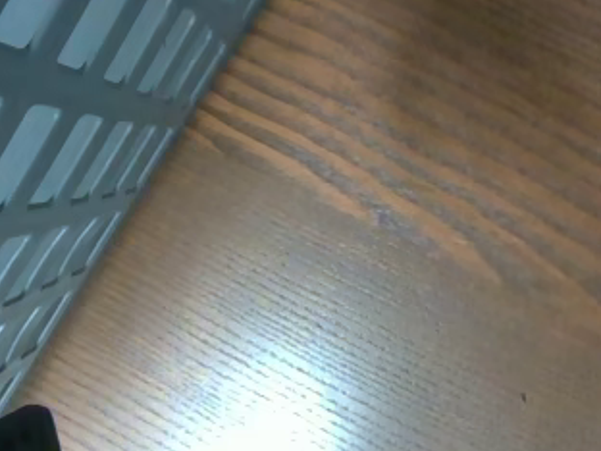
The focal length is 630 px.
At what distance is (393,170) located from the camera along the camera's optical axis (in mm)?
272

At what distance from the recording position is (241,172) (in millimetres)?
284

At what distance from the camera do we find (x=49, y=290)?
0.23 meters

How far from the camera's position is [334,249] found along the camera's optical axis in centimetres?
27.8

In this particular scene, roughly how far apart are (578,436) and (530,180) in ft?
0.37

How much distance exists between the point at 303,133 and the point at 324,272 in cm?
6.2

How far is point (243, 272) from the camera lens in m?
0.29

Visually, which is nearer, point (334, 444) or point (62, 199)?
point (62, 199)

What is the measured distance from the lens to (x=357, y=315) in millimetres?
277

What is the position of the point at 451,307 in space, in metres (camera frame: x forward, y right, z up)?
(0.270, 0.067, -0.036)

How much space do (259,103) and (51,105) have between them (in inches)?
5.77

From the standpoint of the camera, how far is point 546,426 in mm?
264

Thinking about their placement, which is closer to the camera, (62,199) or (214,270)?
(62,199)

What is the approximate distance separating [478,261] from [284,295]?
0.287ft

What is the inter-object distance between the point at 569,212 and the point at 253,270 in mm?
141

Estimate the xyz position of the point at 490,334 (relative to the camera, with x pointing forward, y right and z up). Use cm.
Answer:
(26.7, 8.3, -4.8)

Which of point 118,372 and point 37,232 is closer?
point 37,232

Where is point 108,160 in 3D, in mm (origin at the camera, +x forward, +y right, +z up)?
(203, -60, 20)

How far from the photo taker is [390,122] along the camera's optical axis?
0.892ft

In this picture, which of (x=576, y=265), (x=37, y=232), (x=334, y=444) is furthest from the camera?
(x=334, y=444)

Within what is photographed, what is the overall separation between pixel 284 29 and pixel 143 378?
0.17m

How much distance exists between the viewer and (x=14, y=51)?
12.0 centimetres

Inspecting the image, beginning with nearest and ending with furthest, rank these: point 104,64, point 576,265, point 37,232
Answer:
point 104,64
point 37,232
point 576,265
